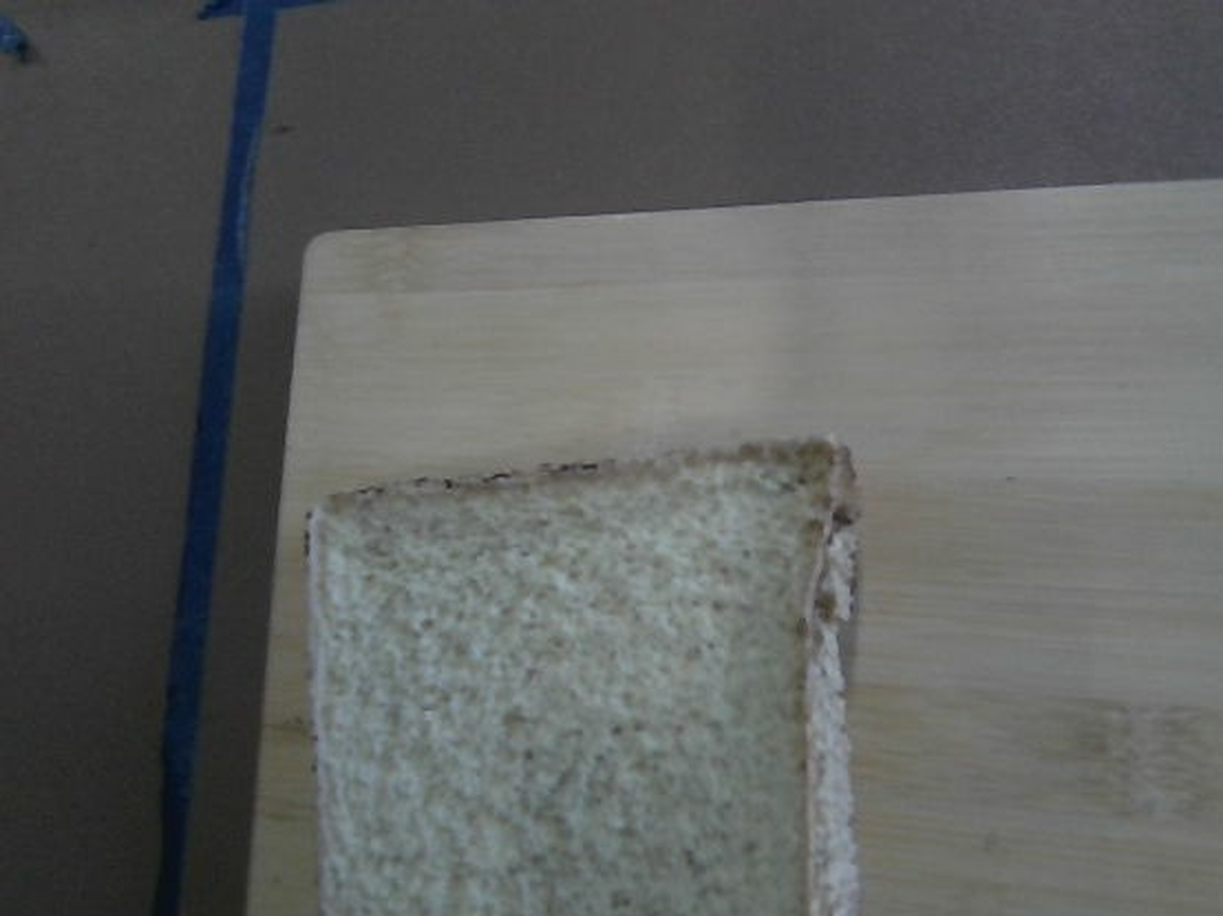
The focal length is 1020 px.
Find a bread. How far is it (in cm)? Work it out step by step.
Pixel: (586, 804)
Endpoints: (315, 758), (845, 747)
Size in the image = √((845 - 315)² + (758 - 747)²) = 530 px
Physical size ≈ 8.9 cm
Distance = focal length · physical size / size in the image = 1020 · 8.9 / 530 = 17.1 cm
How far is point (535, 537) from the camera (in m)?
0.173
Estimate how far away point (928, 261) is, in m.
0.197
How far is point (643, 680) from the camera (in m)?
0.166
